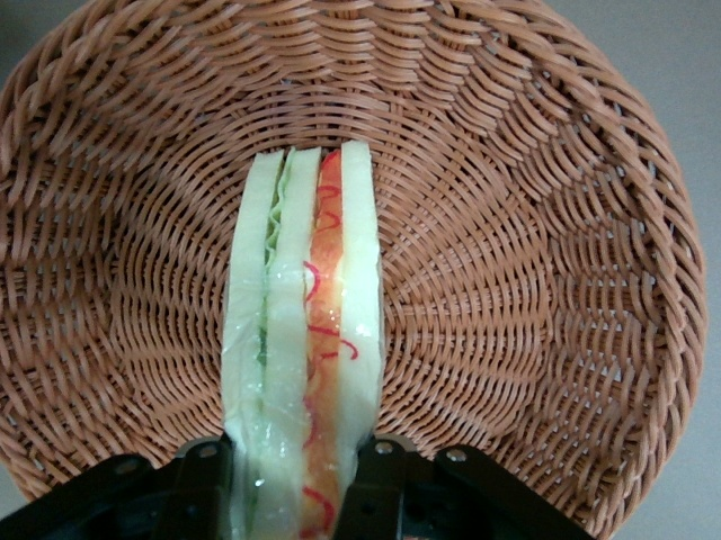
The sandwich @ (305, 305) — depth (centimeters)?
12.8 cm
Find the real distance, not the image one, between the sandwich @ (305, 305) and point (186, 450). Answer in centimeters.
5.1 cm
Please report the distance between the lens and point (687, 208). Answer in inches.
5.9 in
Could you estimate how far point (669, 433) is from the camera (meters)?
0.169 m
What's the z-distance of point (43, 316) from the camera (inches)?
7.7 in
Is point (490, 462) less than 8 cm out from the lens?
no
